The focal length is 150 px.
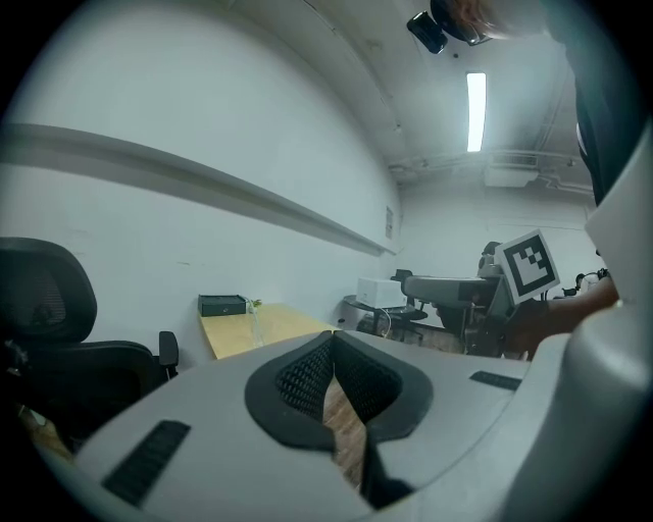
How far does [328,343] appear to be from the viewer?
9.8cm

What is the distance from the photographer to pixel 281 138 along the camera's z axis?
0.87 m

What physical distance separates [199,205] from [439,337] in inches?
138.96

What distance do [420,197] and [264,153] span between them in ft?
10.69

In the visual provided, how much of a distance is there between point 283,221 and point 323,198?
15.80 inches

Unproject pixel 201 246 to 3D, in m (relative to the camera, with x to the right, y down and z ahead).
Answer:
(-0.705, -0.074, 0.718)

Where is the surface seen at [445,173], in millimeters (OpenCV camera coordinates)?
(2428, -1779, 2494)

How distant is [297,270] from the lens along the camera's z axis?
1264 mm

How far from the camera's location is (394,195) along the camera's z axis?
9.233 ft

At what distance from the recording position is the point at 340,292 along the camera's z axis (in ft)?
5.76

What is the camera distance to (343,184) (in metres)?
1.46

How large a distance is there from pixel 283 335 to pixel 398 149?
296.6cm

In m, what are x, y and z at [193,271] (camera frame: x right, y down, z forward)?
(-0.738, 0.067, 0.687)

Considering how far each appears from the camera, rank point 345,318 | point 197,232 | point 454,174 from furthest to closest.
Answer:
1. point 454,174
2. point 345,318
3. point 197,232

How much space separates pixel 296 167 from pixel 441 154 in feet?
8.45

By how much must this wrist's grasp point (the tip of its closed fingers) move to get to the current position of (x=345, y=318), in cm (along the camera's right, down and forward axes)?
(21.2, 69.9, 176.5)

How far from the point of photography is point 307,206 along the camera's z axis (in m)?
1.11

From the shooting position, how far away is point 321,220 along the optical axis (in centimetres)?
138.7

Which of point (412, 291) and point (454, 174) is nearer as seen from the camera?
point (412, 291)

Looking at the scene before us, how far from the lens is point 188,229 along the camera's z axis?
65.5 centimetres

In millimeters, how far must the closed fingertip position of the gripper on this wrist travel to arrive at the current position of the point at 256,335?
643

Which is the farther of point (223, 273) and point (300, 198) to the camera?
point (300, 198)

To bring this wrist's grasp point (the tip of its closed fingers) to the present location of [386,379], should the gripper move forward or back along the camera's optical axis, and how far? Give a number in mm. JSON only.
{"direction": "back", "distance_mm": 49}

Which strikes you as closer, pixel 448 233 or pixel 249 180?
pixel 249 180

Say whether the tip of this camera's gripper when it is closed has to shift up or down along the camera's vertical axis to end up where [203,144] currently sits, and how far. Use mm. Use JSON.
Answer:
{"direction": "up", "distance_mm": 626}

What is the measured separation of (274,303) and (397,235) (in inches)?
106.82

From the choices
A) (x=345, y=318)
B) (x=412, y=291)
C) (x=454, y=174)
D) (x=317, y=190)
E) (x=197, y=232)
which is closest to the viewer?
(x=412, y=291)
